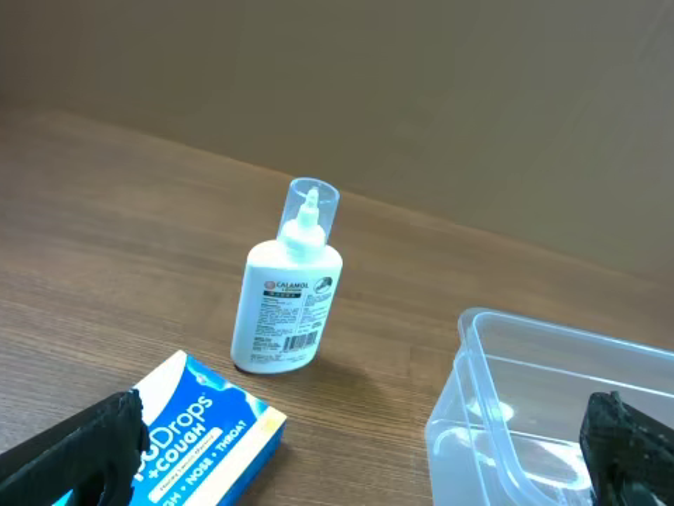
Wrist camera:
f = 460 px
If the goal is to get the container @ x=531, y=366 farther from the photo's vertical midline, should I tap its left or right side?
left

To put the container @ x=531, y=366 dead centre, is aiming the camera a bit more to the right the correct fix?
yes

